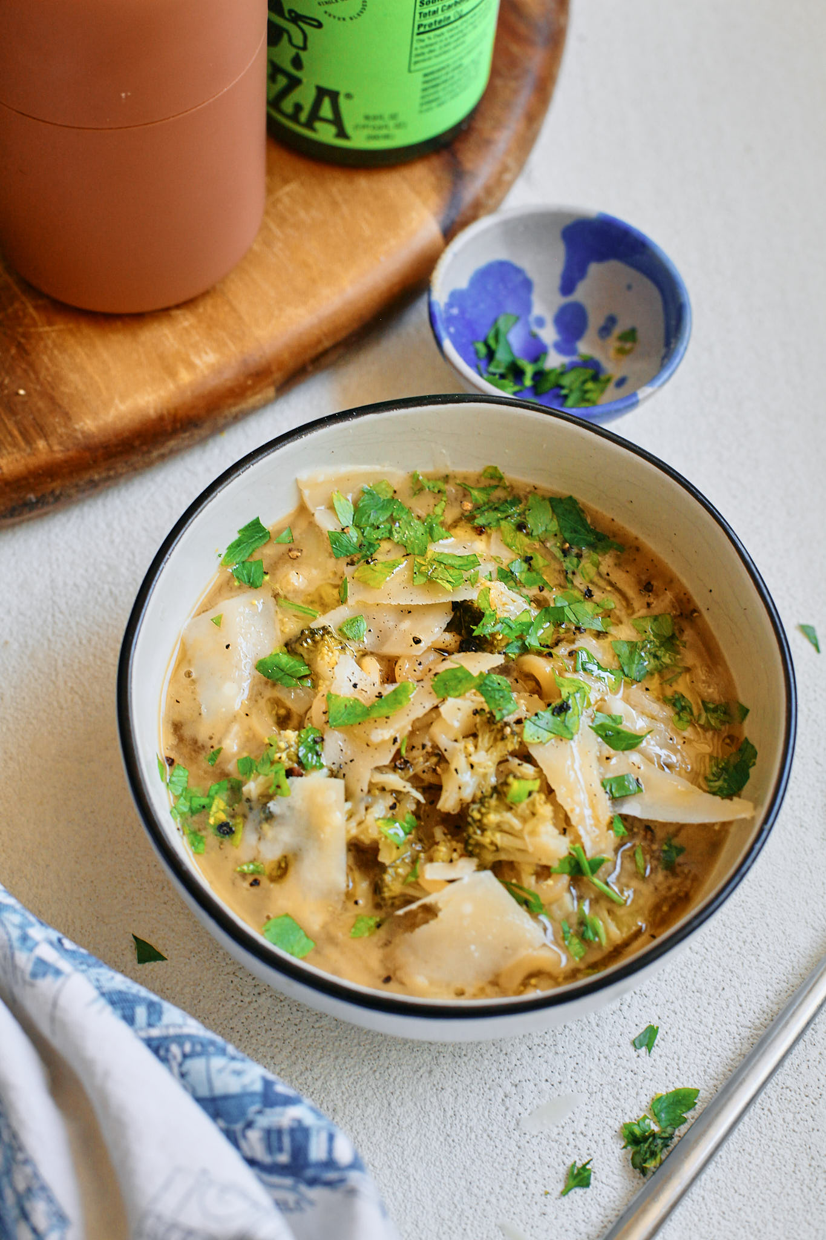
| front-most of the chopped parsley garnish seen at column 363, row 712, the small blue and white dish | the chopped parsley garnish |
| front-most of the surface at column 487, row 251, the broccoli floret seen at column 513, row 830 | the broccoli floret seen at column 513, row 830 |
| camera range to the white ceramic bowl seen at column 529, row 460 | 0.420 metres |
